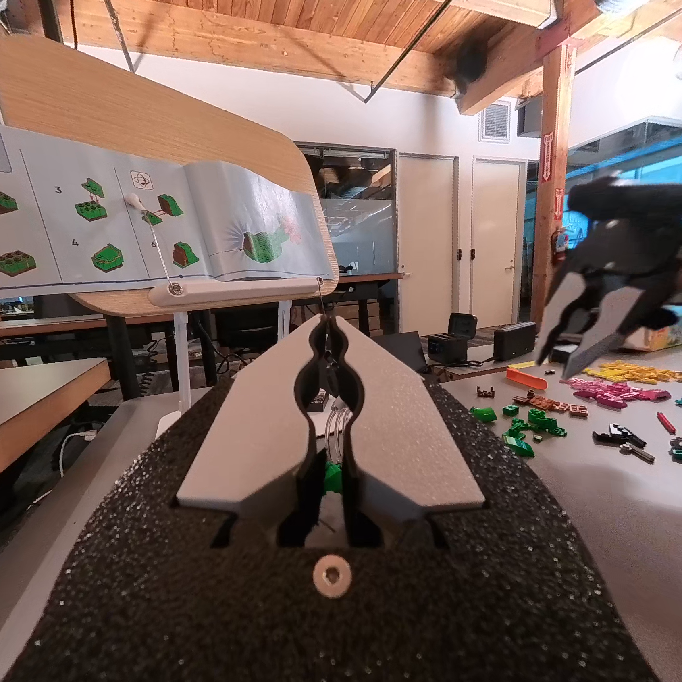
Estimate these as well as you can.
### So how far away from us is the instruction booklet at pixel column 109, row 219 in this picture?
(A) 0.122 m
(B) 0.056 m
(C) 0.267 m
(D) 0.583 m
C

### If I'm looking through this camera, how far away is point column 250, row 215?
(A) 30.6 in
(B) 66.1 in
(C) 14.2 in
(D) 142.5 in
C

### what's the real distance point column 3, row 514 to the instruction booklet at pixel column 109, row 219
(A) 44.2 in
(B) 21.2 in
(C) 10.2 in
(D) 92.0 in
C

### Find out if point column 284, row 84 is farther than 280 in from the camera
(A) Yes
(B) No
B

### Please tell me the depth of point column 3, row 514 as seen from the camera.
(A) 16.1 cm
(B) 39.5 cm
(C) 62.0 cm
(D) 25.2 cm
D

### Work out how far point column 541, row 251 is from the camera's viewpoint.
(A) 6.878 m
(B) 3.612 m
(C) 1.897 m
B

